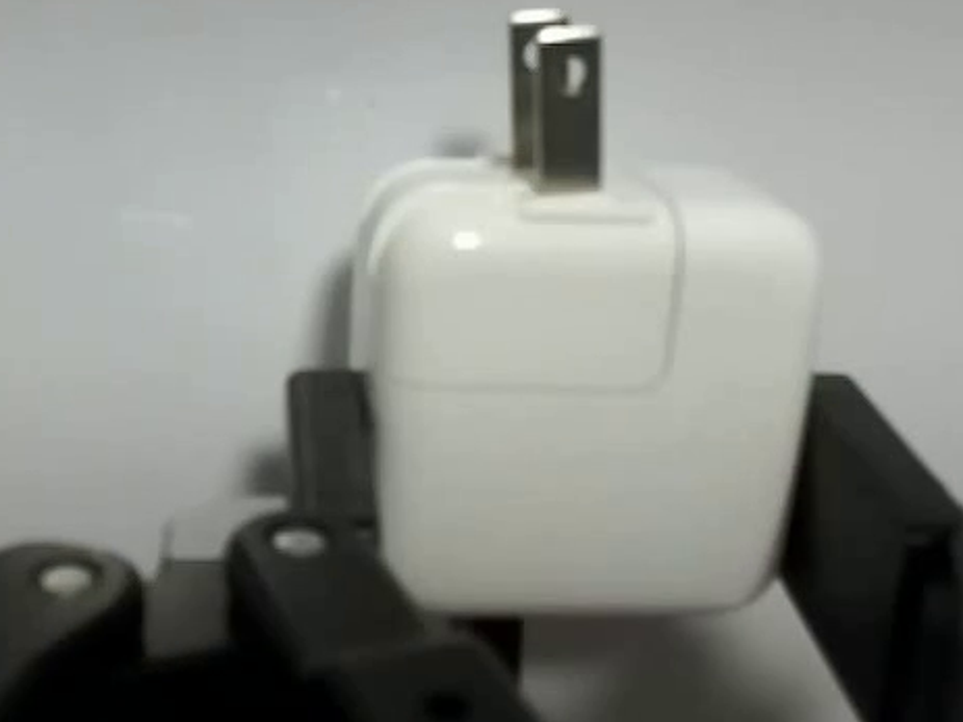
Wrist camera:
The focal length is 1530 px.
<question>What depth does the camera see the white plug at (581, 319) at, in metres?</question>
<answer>0.151 metres</answer>
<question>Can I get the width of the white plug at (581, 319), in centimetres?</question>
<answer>4.6 centimetres</answer>
